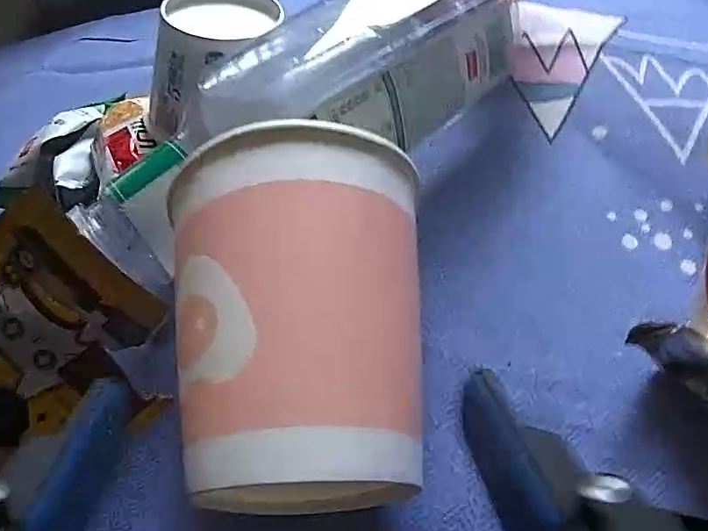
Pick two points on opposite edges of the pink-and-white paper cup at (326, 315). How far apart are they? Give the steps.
Real size ~ 5.1 cm
Opposite edges: (175, 318), (418, 314)
Size in pixels = sqrt((418 - 175)**2 + (318 - 314)**2) = 243 px
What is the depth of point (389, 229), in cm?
11.1
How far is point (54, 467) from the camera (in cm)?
8.0
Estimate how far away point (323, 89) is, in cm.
15.6
